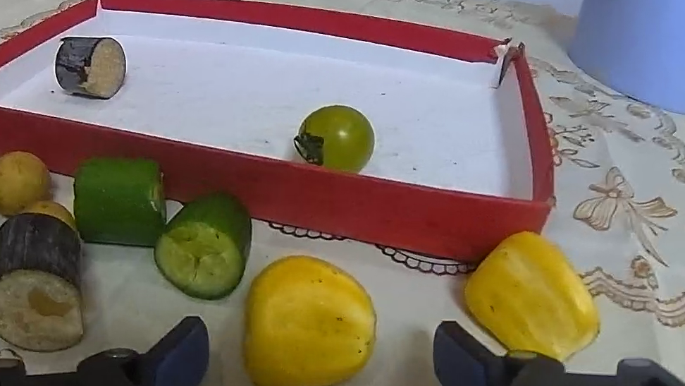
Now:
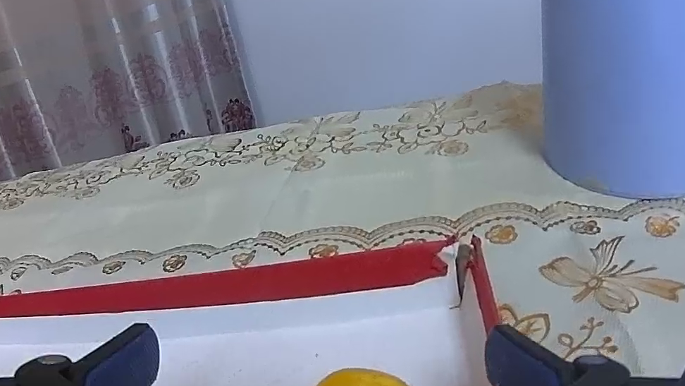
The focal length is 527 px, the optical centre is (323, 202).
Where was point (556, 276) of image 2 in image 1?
[560, 103]
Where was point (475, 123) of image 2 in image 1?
[520, 17]
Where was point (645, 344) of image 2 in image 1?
[611, 149]
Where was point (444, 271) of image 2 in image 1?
[495, 60]
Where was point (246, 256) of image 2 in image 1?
hidden
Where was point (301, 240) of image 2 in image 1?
hidden
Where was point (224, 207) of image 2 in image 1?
[320, 1]
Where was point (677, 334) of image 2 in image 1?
[633, 155]
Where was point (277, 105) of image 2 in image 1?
out of view
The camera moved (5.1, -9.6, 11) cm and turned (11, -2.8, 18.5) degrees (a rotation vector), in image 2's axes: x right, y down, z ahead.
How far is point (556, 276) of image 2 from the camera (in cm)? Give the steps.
Match in image 1: (560, 103)
Lens distortion: too large to triangulate
Depth by eye ≈ 24.4 cm
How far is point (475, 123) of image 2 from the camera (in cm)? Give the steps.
Match in image 1: (520, 17)
Lens distortion: too large to triangulate
Depth by eye ≈ 44.3 cm
